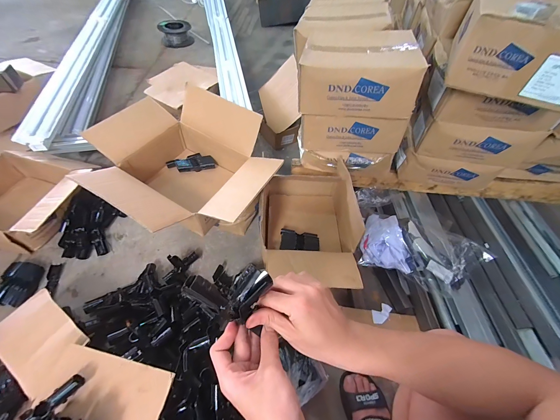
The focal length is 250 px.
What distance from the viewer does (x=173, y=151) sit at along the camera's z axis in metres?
0.926

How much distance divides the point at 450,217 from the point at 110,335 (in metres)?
1.186

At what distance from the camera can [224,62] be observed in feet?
4.287

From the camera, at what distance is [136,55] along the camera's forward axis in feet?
5.552

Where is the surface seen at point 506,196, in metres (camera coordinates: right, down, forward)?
(0.897, -0.052, 0.989)

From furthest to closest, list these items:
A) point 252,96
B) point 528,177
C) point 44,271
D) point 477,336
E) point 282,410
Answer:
point 252,96, point 528,177, point 44,271, point 477,336, point 282,410

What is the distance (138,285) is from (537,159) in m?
1.312

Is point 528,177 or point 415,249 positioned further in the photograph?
point 528,177

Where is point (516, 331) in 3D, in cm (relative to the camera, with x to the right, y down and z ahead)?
(70.9, 36.5, 74.9)

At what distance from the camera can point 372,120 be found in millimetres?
719

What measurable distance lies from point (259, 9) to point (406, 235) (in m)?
2.281

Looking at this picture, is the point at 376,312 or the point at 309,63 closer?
the point at 309,63

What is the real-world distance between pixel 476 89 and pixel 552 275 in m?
0.717

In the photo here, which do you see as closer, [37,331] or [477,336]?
[37,331]

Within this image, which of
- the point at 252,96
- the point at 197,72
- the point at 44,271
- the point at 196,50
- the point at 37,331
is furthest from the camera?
the point at 196,50

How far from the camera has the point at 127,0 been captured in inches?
80.88

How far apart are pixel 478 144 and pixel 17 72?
1.958 metres

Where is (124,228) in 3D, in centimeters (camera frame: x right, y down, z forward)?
(-58.3, 6.8, 93.9)

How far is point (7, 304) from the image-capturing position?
2.456ft

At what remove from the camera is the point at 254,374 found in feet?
0.944

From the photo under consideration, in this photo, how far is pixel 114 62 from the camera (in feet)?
5.276

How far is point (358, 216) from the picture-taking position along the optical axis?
703mm

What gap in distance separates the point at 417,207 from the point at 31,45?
251.5 centimetres
